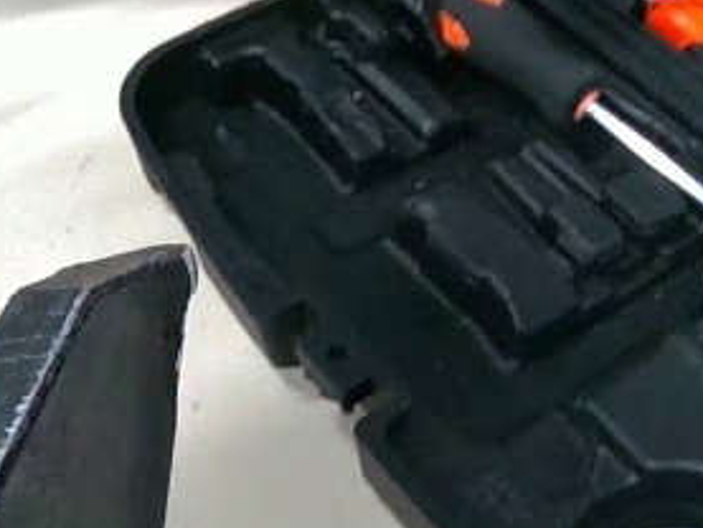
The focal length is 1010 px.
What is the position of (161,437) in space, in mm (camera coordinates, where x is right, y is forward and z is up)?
(-17, 93, -16)

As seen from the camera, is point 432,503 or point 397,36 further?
point 397,36

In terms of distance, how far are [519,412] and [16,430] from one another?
0.173m

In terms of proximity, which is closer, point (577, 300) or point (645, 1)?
point (577, 300)

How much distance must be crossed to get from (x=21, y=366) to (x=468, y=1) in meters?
0.253

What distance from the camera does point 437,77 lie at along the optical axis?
12.04 inches

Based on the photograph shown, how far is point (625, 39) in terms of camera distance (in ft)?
0.991

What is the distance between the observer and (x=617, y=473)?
0.215 m

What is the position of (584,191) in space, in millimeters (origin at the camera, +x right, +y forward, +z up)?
(64, 269, 20)

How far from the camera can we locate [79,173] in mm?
297

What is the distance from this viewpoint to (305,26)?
0.312m

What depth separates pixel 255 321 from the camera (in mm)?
238

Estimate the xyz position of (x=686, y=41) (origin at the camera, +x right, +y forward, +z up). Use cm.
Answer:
(10.5, 30.4, 7.0)

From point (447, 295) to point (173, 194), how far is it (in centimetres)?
7.4

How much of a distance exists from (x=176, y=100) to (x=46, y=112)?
4.6 cm

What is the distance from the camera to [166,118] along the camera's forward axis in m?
0.290

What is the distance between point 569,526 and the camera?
8.20 inches

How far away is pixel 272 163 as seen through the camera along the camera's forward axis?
288mm

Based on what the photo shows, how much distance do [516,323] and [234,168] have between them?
95mm

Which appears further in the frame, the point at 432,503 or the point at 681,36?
the point at 681,36

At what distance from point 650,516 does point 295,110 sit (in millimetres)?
154
